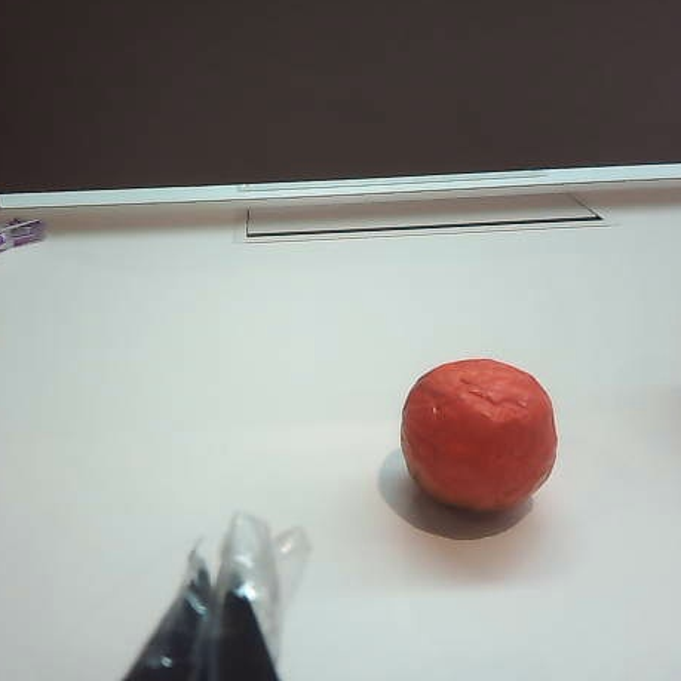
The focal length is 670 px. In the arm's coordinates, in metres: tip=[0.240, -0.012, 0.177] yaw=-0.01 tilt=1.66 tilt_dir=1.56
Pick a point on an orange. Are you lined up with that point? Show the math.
Orange: pixel (478, 433)
Spot straight below the gripper: below the picture
Error right in the picture ≈ 0.089 m
Error up in the picture ≈ 0.184 m
Picture right, in the arm's axes = (cos(yaw), sin(yaw)) = (cos(-0.01), sin(-0.01)) = (1.000, -0.010)
Picture up, in the arm's axes = (-sin(yaw), cos(yaw)) = (0.010, 1.000)
Move = error right × picture right + error up × picture up = 0.089 × (1.000, -0.010) + 0.184 × (0.010, 1.000) = (0.091, 0.183) m
Target = tip + move = (0.240, -0.012) + (0.091, 0.183) = (0.331, 0.171) m
Distance to move = √(0.091² + 0.183²) = 0.204 m
Lined up (within 0.02 m)? 0.204 ≥ 0.02, so no
